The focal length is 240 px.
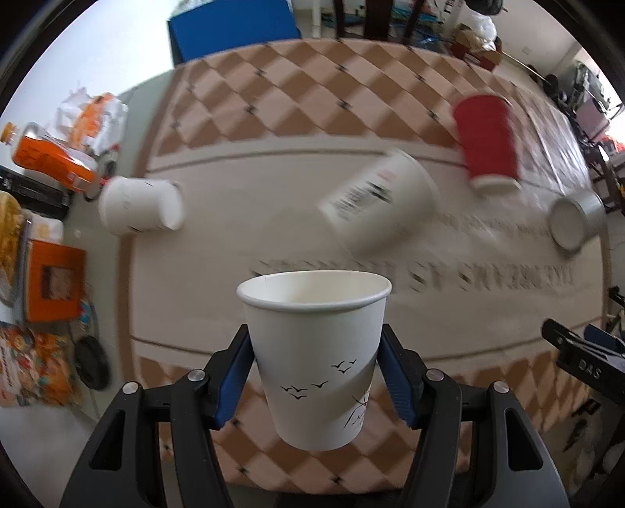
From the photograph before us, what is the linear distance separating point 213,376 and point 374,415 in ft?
0.71

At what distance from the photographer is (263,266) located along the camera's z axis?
0.24 metres

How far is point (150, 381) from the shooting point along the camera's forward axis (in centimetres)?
23.5

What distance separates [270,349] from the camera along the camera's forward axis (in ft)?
0.28

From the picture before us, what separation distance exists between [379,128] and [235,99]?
20.4 cm

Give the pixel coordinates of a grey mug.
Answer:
(576,223)

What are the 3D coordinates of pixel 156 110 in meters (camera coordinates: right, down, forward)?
(-0.269, -0.262, 0.279)

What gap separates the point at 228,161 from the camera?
0.26m

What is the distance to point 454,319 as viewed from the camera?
0.738 ft

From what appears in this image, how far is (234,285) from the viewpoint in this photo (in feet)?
0.79

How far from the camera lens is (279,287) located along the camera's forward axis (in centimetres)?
13.2

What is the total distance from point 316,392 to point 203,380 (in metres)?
0.04

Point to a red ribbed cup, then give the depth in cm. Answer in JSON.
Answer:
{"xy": [488, 143], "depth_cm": 18.1}

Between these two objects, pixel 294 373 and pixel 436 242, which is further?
pixel 436 242

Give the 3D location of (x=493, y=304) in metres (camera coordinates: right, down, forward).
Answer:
(0.213, 0.047, 0.223)

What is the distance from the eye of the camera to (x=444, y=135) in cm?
24.6

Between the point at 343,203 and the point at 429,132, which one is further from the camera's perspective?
the point at 429,132

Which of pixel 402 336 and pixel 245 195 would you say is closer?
pixel 402 336

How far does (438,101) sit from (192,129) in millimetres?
353
